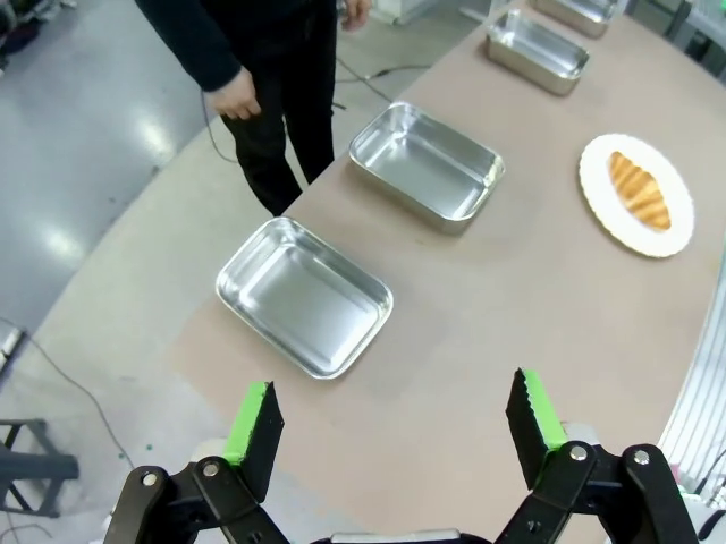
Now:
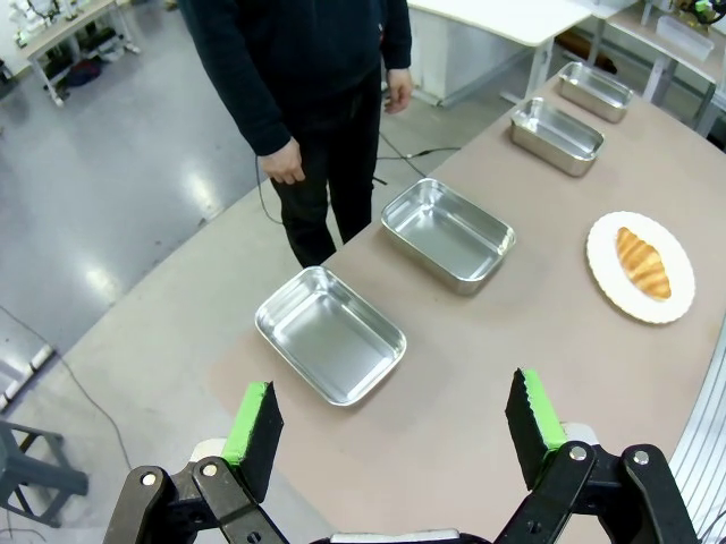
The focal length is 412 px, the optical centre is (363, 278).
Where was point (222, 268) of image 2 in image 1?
[181, 216]
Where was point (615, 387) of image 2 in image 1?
[620, 328]
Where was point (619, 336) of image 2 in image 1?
[621, 271]
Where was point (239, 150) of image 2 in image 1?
[188, 90]
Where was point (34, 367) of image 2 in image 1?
[6, 354]
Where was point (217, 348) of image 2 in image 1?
[185, 302]
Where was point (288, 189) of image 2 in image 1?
[242, 125]
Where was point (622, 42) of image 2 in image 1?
out of view
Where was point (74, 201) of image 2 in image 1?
[23, 170]
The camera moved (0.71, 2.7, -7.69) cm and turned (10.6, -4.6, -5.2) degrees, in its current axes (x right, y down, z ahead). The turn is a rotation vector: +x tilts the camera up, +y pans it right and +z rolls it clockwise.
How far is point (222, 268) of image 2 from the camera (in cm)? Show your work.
In image 1: (181, 216)
Lens distortion: too large to triangulate
Depth by eye ≈ 172.2 cm
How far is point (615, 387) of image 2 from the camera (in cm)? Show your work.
In image 1: (620, 328)
Lens distortion: too large to triangulate
Depth by eye ≈ 49.6 cm
